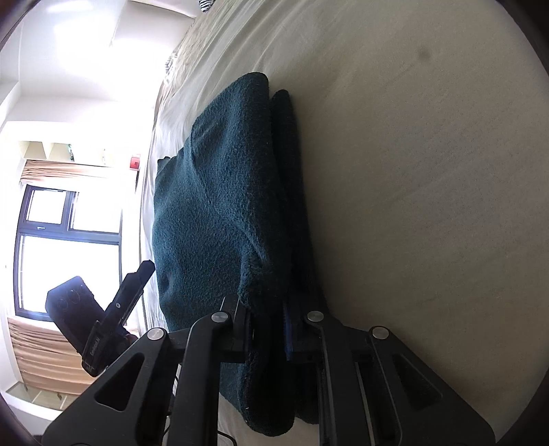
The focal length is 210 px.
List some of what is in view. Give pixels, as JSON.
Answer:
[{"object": "bed cover", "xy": [428, 171]}, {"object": "bright window", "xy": [65, 223]}, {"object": "sweater", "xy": [213, 206]}]

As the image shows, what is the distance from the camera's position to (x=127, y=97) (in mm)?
1477

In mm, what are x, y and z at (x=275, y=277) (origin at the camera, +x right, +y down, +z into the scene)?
(2, 24, 92)

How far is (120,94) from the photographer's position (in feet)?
4.604

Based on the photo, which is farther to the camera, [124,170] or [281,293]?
[124,170]

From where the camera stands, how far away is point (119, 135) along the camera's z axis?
1.595m

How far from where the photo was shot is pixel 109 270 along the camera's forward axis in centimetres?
179.1

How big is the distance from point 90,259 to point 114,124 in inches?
56.10

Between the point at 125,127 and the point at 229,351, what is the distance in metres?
2.287

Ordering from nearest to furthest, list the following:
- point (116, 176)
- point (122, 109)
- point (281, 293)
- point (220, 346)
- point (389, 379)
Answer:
point (389, 379)
point (220, 346)
point (281, 293)
point (122, 109)
point (116, 176)

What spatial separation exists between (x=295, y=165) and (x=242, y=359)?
0.103m

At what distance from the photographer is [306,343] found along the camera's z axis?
70mm

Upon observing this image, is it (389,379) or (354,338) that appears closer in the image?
(389,379)

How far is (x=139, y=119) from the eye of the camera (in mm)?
1680

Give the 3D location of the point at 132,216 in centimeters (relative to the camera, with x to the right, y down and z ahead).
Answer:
(-146.3, -6.0, 195.0)

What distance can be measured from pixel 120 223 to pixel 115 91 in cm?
144.5

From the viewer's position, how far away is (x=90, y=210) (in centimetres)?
182.3

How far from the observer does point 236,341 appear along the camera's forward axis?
2.82 inches
